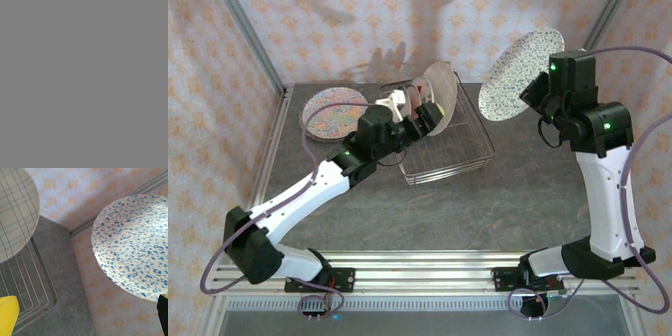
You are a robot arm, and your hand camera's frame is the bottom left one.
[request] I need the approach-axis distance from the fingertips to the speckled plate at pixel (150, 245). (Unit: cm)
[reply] 20.0 centimeters
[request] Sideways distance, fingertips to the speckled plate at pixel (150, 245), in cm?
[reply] Right: 12.7 centimeters
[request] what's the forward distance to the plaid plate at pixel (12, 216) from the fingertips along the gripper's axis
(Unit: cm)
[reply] 23.8 centimeters
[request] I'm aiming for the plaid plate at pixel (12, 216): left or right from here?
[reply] Left
